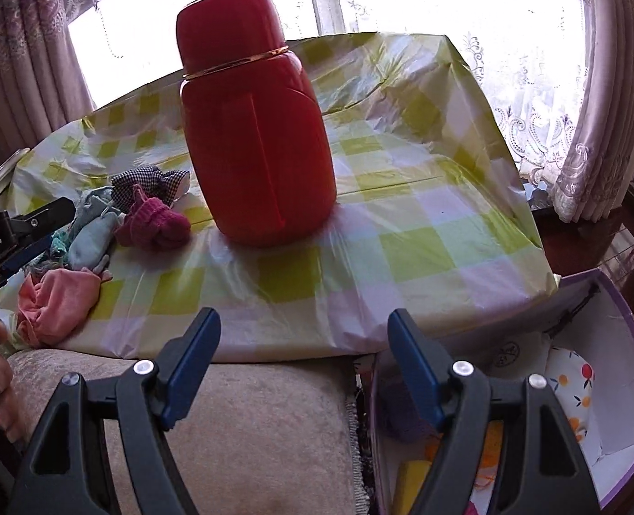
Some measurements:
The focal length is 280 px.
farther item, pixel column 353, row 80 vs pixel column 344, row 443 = pixel column 353, row 80
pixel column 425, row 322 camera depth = 19.2 centimeters
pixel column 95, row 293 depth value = 24.5 centimeters
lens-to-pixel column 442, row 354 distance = 8.4 centimeters
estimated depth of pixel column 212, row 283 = 24.7 centimeters
